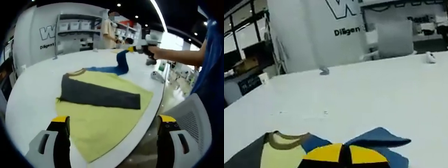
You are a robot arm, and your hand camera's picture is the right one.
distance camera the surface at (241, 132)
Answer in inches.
19.2 in
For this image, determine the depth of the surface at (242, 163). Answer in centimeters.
32.3 cm
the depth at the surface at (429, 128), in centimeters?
31.3 cm
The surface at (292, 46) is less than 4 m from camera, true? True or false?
true
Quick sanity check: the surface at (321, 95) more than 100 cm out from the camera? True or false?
false
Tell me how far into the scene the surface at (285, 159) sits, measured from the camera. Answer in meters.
0.334 m
